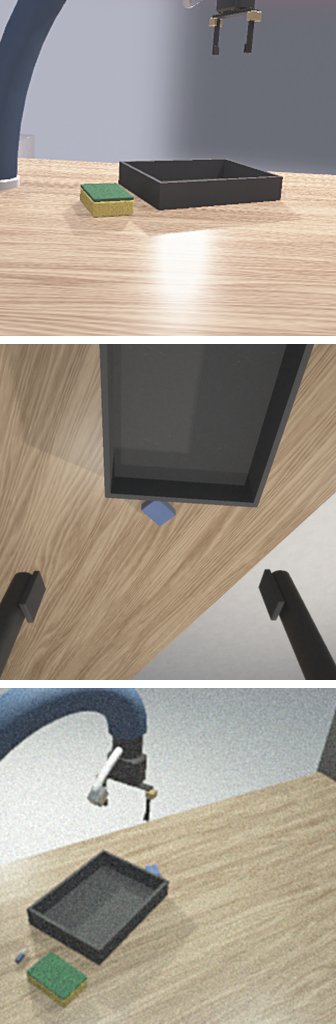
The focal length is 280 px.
Input: Is it point 298,344 or the block at 158,511 that's closer to the camera?
Output: Point 298,344
Input: Of point 9,545 and the bin at 195,419, which sits deeper in the scene?
Output: Point 9,545
Input: Guess how far point 125,671 is from the lens. Give it in inches.
Output: 31.4 in
Input: Along the viewing direction, how far away is point 316,393 in inches?
Output: 14.8 in
Input: Figure out whether point 202,391 or point 310,494 is nearer the camera.
Output: Point 202,391
Input: Compute the depth of point 310,347 in camera coordinates. Give it in inches.
Output: 11.6 in
Input: Quick check: how far is the block at 158,511 from point 202,391 in inches?
Output: 7.5 in
